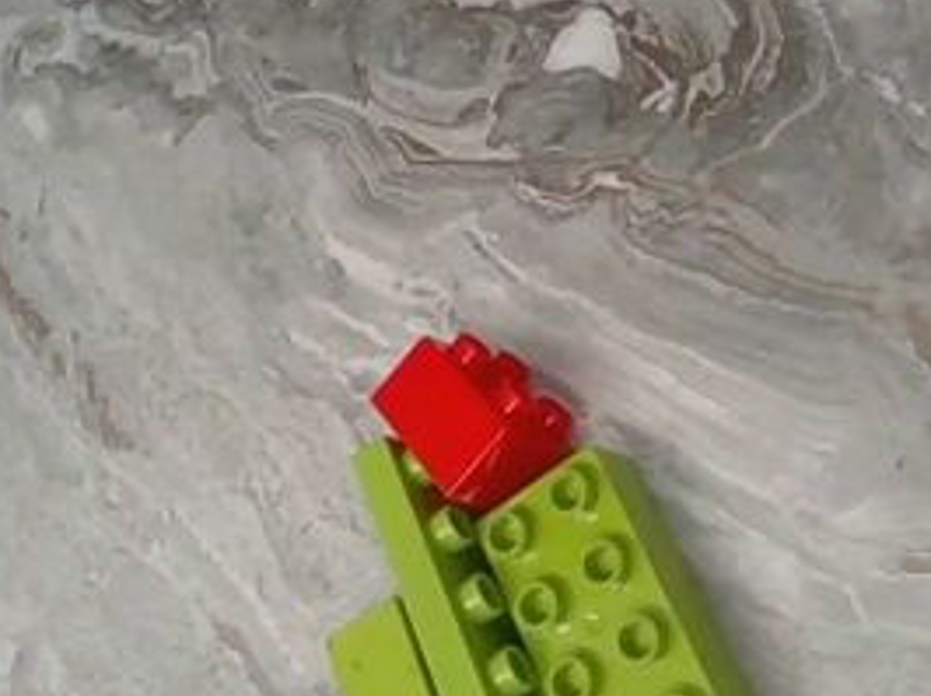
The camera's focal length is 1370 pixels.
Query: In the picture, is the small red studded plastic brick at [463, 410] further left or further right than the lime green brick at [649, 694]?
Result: left
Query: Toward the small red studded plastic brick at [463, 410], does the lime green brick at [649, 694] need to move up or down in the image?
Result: up
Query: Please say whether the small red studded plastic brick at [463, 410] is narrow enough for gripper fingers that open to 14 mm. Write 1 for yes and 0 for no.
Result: 0
